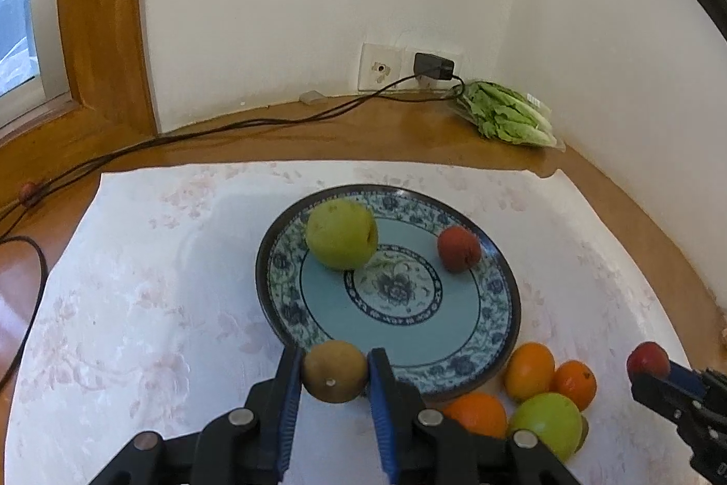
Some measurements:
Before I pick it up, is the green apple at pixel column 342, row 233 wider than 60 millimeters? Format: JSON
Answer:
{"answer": false}
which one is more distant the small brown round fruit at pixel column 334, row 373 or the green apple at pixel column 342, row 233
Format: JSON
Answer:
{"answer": "green apple"}
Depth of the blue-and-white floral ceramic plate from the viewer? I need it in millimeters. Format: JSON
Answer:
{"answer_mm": 185}
